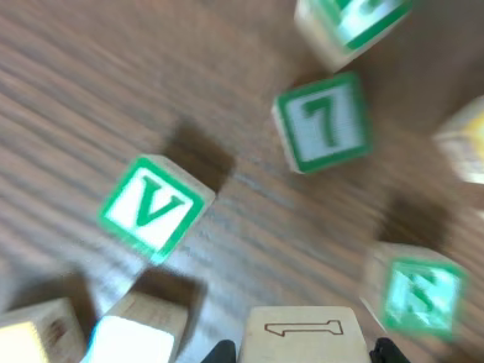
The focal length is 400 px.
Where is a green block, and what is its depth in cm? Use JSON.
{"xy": [320, 110], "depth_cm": 14.6}
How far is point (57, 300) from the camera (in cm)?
18.0
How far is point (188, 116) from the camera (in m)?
0.173
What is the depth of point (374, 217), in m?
0.185
